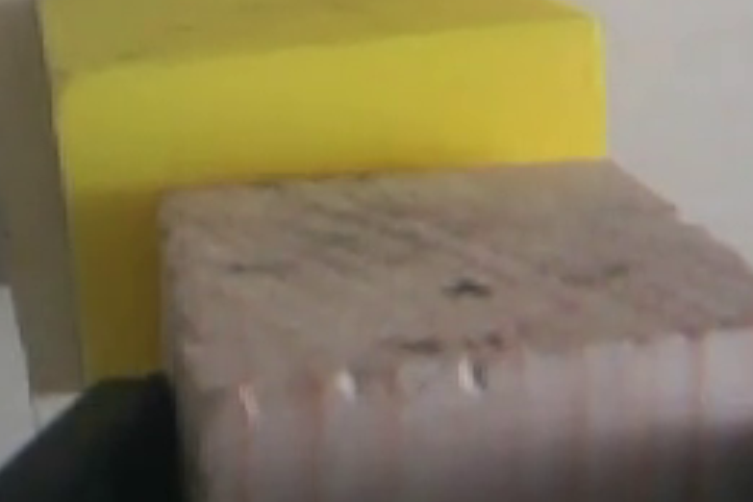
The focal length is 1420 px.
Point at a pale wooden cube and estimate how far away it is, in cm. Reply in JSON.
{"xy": [500, 411], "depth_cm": 10.0}
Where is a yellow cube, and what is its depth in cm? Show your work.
Pixel: (370, 64)
Edge pixels: (64, 187), (605, 119)
Apparent span = √((605 − 64)² + (187 − 119)²) = 545 px
Real span ≈ 5.9 cm
Distance = focal length × real span ÷ apparent span = 1420 × 5.9 ÷ 545 = 15.4 cm
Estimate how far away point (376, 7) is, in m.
0.174
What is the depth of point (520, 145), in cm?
15.9
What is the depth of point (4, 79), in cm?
19.8
